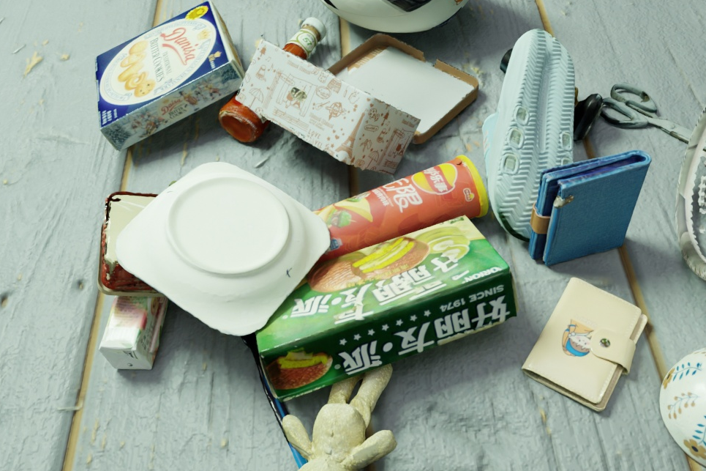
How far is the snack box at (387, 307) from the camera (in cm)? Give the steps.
Edge pixels: (257, 350), (505, 261)
Actual span parallel to the image plane ~ 25.3 cm
Span in the image = sqrt((505 - 257)**2 + (350 - 261)**2) = 263 px
Focal length ~ 670 px
Distance = focal length * actual span / span in the image = 670 * 25.3 / 263 = 64.5 cm
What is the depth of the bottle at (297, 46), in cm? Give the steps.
Edge pixels: (325, 29), (228, 133)
Actual span parallel to the image plane ~ 18.5 cm
Span in the image = sqrt((325 - 228)**2 + (133 - 29)**2) = 142 px
Distance = focal length * actual span / span in the image = 670 * 18.5 / 142 = 87.3 cm
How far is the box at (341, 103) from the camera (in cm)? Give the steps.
Edge pixels: (245, 74), (406, 149)
Actual span parallel to the image plane ~ 21.6 cm
Span in the image = sqrt((406 - 245)**2 + (149 - 74)**2) = 178 px
Distance = focal length * actual span / span in the image = 670 * 21.6 / 178 = 81.3 cm
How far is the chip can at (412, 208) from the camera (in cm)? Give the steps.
Edge pixels: (325, 224), (482, 180)
Actual span parallel to the image plane ~ 17.5 cm
Span in the image = sqrt((482 - 325)**2 + (224 - 180)**2) = 163 px
Distance = focal length * actual span / span in the image = 670 * 17.5 / 163 = 71.9 cm
